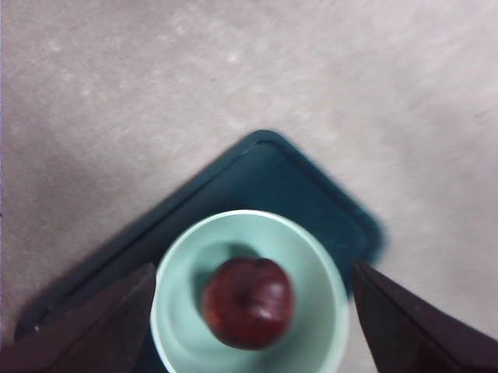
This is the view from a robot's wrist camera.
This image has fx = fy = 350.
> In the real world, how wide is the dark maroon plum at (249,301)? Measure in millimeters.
63
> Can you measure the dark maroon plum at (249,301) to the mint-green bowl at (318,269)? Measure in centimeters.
6
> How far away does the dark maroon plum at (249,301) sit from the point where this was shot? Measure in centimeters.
23
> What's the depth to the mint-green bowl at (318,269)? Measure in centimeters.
25
